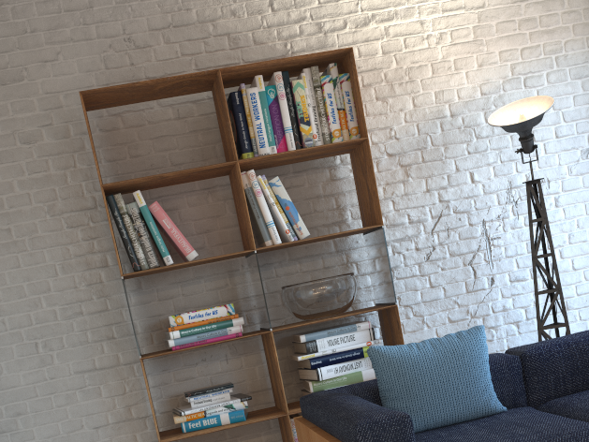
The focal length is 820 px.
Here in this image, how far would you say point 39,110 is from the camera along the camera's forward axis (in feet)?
14.3

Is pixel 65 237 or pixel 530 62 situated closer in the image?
pixel 65 237

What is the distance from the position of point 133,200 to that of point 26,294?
2.42 ft

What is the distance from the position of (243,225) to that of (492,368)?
143 cm

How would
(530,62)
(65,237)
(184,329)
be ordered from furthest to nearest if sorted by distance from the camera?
1. (530,62)
2. (65,237)
3. (184,329)

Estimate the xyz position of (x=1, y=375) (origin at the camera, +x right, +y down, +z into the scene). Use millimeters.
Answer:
(-1527, 781, 4169)

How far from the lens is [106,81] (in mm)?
4440

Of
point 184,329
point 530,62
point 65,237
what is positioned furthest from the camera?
point 530,62

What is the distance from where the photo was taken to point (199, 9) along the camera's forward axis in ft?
15.0

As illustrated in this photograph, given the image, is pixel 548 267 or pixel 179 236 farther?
pixel 548 267

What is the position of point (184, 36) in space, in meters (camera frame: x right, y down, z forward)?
(-0.56, -0.92, 4.54)

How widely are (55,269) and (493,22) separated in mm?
2712

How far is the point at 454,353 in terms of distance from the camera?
3.43 metres

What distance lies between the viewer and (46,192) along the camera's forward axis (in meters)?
4.32

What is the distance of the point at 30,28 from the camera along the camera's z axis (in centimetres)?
440

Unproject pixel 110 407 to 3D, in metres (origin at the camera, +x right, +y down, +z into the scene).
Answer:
(-0.98, 0.97, 4.25)

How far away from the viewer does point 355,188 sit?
4.62 meters

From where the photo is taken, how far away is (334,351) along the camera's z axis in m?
4.13

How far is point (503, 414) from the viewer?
11.1 feet

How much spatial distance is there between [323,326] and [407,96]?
51.7 inches

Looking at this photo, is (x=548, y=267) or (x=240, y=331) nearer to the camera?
(x=240, y=331)

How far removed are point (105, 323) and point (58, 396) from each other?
0.46 meters

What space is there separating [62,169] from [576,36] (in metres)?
2.90
